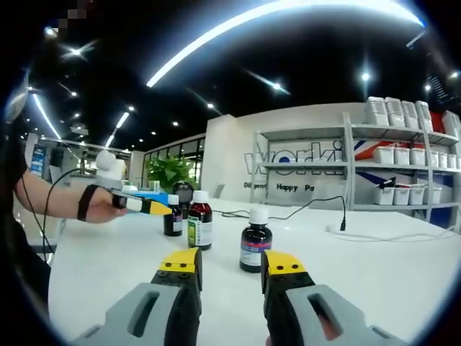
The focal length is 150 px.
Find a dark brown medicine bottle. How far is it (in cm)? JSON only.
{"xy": [200, 214], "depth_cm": 27.0}
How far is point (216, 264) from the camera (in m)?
0.225
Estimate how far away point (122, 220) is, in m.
0.372
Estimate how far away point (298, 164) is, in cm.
214.8
